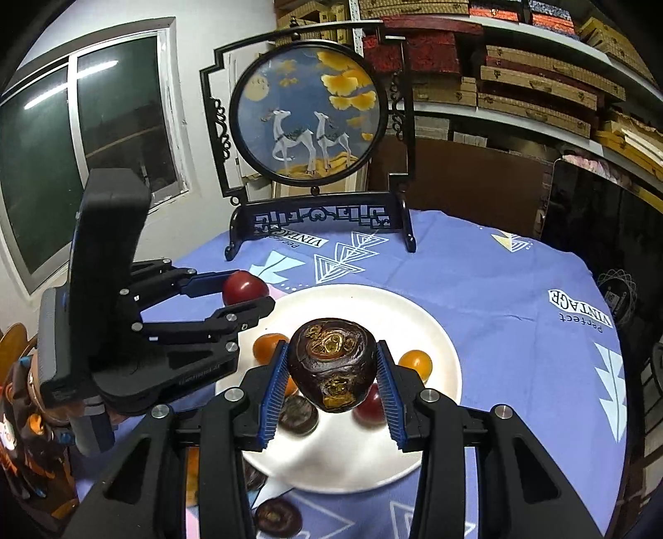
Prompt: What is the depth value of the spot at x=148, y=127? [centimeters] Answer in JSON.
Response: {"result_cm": 90.0}

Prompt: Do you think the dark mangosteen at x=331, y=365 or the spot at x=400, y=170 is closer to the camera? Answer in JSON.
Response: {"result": "dark mangosteen at x=331, y=365"}

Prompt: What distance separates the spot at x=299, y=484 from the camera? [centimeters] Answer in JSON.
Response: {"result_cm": 15.1}

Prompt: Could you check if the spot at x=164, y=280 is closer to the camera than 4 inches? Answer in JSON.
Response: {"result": false}

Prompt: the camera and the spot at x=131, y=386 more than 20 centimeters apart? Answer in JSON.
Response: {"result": false}

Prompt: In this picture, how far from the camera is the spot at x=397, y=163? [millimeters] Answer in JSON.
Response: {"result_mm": 1092}

